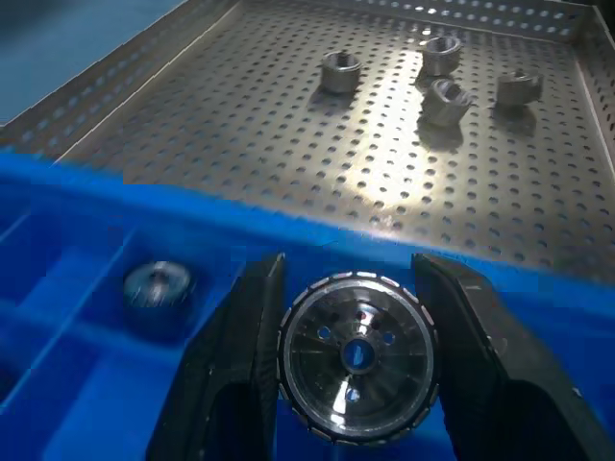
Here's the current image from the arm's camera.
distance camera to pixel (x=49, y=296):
18.5 centimeters
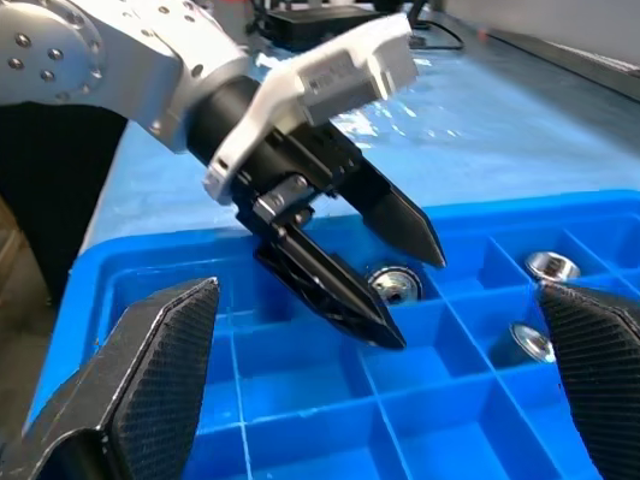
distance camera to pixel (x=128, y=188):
39.6 centimeters
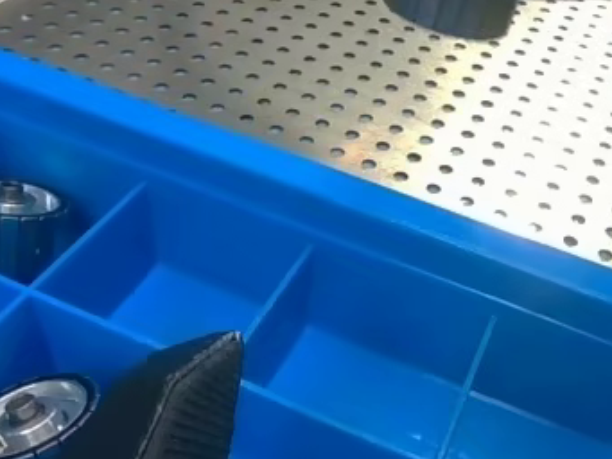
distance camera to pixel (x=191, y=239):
22.2 centimeters
